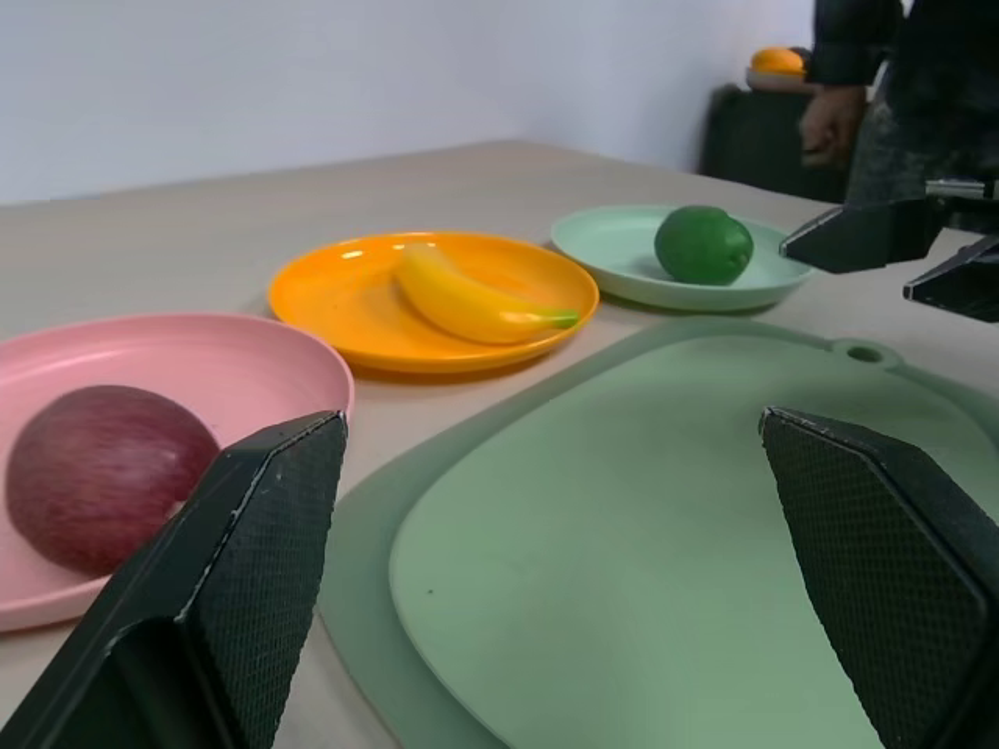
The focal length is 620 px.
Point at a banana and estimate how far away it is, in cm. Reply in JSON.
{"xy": [465, 308], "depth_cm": 34.4}
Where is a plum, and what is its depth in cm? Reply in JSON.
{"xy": [110, 459], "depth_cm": 18.5}
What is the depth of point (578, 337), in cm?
36.9
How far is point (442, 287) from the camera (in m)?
0.35
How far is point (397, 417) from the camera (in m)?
0.29
